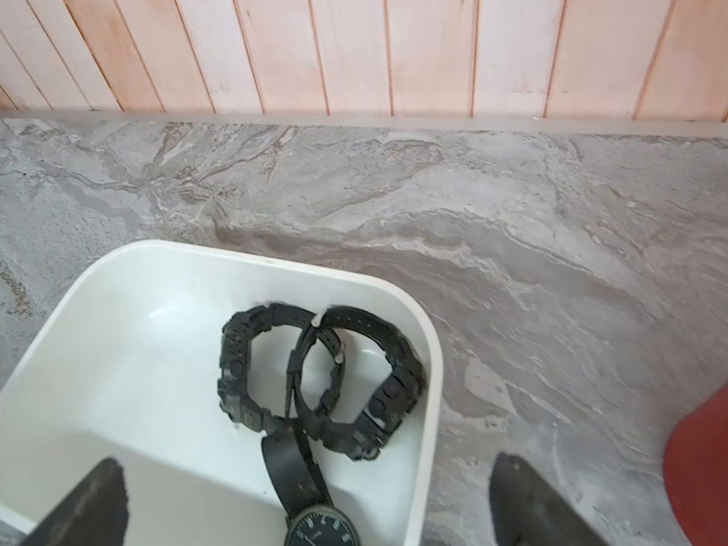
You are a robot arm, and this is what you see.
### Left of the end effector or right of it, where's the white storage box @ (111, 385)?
From the hand's current position, the white storage box @ (111, 385) is to the left.

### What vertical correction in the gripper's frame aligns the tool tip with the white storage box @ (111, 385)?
The TCP, moving up or down in the gripper's own frame to center on the white storage box @ (111, 385), needs to go 15.5 cm down.

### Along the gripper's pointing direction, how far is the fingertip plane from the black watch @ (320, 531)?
Projected onto the approach axis, the distance from the fingertips to the black watch @ (320, 531) comes to 8.8 cm.

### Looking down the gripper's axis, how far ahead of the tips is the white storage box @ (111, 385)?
For the fingertips to be even with the white storage box @ (111, 385), the arm must advance 18.0 cm.

